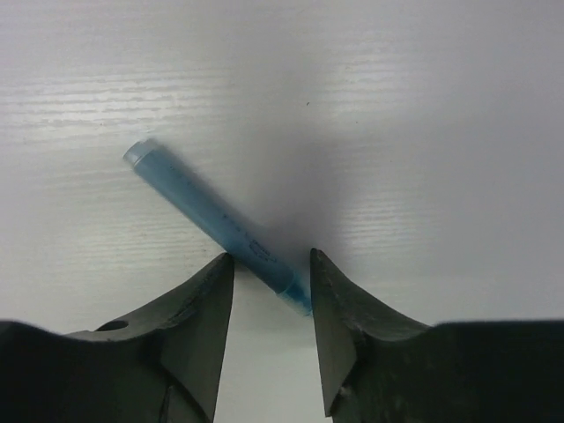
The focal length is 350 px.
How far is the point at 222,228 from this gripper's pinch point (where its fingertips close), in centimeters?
2.6

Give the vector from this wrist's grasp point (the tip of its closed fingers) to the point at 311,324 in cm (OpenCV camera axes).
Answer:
(1.8, 3.3, 1.5)

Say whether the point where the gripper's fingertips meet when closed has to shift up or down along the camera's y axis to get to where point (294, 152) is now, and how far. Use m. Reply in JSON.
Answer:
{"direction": "up", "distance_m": 0.043}

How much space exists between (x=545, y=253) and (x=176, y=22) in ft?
0.562

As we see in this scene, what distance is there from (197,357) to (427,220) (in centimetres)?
10.4

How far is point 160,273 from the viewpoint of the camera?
0.157m

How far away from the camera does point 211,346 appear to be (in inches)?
3.96

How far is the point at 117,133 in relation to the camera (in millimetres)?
133

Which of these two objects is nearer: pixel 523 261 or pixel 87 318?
pixel 523 261

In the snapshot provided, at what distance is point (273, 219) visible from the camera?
0.144m

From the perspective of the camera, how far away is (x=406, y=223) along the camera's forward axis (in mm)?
143

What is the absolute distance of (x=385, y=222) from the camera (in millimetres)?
143

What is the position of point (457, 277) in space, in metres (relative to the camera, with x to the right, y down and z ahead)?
(0.077, 0.028, 0.152)

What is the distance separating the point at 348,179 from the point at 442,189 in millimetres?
38

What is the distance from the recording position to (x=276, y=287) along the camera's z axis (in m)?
0.147

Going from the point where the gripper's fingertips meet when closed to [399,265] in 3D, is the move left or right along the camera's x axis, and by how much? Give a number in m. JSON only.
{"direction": "right", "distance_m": 0.055}

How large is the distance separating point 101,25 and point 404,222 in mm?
134

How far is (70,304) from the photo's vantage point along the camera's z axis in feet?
0.542

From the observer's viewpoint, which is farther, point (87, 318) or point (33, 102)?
point (87, 318)

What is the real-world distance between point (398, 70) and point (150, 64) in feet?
0.289

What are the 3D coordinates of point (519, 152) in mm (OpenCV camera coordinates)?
(89, -23, 131)

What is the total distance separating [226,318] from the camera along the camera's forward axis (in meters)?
0.125

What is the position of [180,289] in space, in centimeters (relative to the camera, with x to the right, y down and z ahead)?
(-3.0, 2.2, 10.0)

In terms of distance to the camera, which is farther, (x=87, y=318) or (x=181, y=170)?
(x=87, y=318)

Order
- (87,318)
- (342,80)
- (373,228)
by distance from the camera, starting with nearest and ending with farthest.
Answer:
1. (342,80)
2. (373,228)
3. (87,318)

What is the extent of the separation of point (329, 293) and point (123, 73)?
0.345 feet

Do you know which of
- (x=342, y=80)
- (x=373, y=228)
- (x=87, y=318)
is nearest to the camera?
(x=342, y=80)
